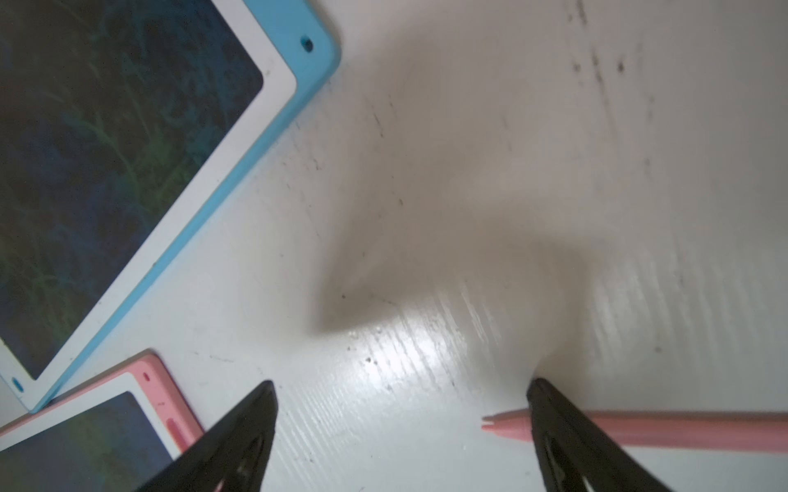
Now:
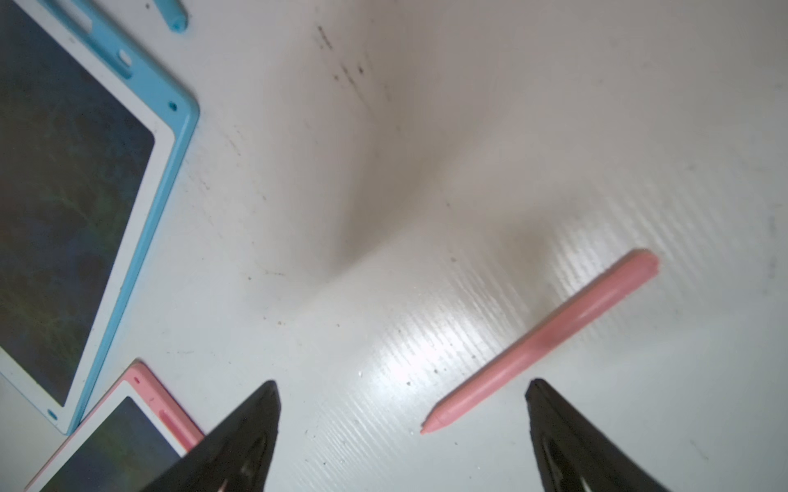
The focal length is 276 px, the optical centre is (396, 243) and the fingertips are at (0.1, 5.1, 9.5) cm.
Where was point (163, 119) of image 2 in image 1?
[285, 59]
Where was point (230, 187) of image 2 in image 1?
[353, 176]
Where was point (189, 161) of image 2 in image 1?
[301, 125]
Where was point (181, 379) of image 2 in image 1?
[205, 388]
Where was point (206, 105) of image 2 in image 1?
[352, 54]
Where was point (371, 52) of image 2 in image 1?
[646, 47]
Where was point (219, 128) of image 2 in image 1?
[364, 92]
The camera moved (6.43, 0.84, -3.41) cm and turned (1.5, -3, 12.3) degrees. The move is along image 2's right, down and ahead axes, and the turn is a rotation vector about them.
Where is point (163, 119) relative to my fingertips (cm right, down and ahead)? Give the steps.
In image 1: (285, 59)
Lens distortion: small
Corrected for the turn = (285, 59) rotated by (-1.5, 3, -12.3) degrees = (269, 98)
Disparity in x = 269 - 163 = 106 px
Pixels from centre = 269 - 396 = -127 px
Depth = (focal length × move right - pixels from centre × move ahead) / disparity = (276 × 6.43 - (-127) × (-3.41)) / 106 = (1774.68 - 433.07) / 106 = 1341.61 / 106 = 12.7 cm
Right of the camera ≈ -10.8 cm
Down from the camera ≈ -5.3 cm
Offset = (right, down, depth) - fingertips = (-10.8, -5.3, 12.7) - (0.1, 5.1, 9.5) = (-10.9, -10.4, 3.2) cm
Between the fingers? no
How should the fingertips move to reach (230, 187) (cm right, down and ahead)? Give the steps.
In image 1: (353, 176)
Lens distortion: small
Corrected for the turn = (353, 176) rotated by (-1.5, 3, -12.3) degrees = (355, 193)
Disparity in x = 355 - 230 = 125 px
Pixels from centre = 355 - 396 = -41 px
Depth = (focal length × move right - pixels from centre × move ahead) / disparity = (276 × 6.43 - (-41) × (-3.41)) / 125 = (1774.68 - 139.81) / 125 = 1634.87 / 125 = 13.1 cm
Right of the camera ≈ -7.9 cm
Down from the camera ≈ -2.4 cm
Offset = (right, down, depth) - fingertips = (-7.9, -2.4, 13.1) - (0.1, 5.1, 9.5) = (-8.0, -7.5, 3.6) cm
Between the fingers? no
